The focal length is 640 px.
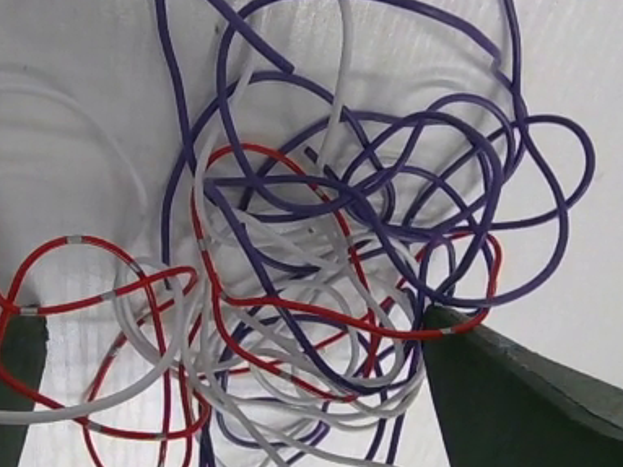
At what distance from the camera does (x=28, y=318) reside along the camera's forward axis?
132 millimetres

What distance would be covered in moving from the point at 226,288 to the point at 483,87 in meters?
0.079

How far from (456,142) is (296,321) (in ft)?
0.198

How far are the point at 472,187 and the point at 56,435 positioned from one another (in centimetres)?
12.9

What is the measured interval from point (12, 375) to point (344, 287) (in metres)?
0.084

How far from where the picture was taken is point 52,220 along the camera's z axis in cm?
13.1

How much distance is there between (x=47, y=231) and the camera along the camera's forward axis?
0.132m

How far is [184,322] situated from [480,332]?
0.064 meters

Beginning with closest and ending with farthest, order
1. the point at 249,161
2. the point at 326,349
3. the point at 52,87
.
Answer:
the point at 52,87, the point at 249,161, the point at 326,349

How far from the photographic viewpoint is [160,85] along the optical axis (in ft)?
0.413

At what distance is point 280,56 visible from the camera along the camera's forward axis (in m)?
0.130

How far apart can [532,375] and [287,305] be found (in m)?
0.061

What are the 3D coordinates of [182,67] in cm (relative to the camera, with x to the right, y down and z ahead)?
(-2.6, -3.3, 12.6)

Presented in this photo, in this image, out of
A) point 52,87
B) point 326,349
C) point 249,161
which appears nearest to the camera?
point 52,87

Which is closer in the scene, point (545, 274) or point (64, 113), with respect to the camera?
point (64, 113)

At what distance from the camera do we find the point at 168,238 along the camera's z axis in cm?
14.3

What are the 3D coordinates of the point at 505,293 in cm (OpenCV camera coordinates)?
(5.5, 1.7, 19.0)

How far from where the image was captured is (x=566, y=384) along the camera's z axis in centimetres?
9.9

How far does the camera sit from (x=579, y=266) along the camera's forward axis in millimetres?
212

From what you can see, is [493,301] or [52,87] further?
[493,301]

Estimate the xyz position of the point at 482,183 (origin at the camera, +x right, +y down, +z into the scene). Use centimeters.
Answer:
(4.5, -1.3, 17.6)

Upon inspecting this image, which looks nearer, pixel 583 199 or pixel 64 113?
pixel 64 113

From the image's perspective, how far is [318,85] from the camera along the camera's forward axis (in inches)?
5.48
